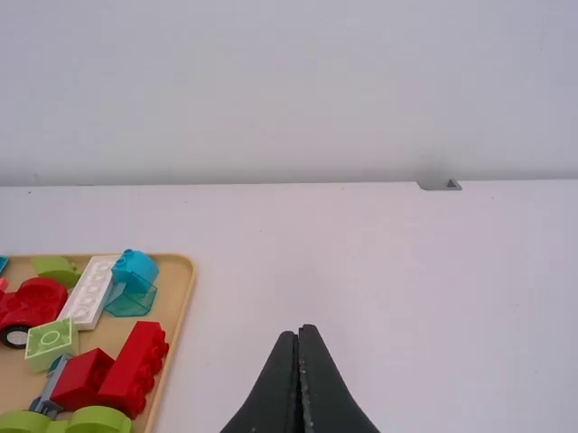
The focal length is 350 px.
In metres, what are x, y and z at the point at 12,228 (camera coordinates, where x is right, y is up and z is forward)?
(-0.374, -0.011, 0.458)

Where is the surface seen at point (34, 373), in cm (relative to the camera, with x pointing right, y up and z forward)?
(-21.2, -12.5, 28.3)

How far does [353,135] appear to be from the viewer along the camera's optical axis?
1.829ft

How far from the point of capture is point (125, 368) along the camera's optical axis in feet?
0.833

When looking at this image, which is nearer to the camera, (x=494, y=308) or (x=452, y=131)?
(x=494, y=308)

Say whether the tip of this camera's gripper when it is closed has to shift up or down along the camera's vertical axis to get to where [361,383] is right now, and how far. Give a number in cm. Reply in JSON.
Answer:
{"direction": "down", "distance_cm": 9.8}

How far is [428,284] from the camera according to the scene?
37.6cm

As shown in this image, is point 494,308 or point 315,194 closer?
point 494,308

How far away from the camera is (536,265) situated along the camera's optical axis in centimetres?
40.1

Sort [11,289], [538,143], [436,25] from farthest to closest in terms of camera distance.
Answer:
1. [538,143]
2. [436,25]
3. [11,289]

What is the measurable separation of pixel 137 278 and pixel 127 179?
0.296m

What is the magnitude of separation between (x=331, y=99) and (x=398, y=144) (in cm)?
13.3

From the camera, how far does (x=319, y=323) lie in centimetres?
33.3

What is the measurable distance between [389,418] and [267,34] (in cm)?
46.6

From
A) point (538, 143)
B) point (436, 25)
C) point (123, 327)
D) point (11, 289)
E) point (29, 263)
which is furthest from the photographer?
point (538, 143)

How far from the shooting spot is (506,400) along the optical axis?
0.271 metres

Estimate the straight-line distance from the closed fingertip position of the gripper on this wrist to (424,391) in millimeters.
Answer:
231

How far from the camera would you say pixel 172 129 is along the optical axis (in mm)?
543

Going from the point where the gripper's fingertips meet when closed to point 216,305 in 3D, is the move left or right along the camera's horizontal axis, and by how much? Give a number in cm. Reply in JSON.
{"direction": "left", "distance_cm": 8.1}

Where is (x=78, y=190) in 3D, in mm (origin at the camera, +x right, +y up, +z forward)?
(-340, 46, 544)

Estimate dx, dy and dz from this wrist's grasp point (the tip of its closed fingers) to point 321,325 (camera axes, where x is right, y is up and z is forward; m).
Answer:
(0.023, -0.065, 0.237)

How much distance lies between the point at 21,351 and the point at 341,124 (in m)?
0.472

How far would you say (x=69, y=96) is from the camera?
51.1 cm

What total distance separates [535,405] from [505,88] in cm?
44.2

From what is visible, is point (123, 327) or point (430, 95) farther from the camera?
point (430, 95)

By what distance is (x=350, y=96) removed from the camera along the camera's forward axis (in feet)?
1.717

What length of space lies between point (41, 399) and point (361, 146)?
494 mm
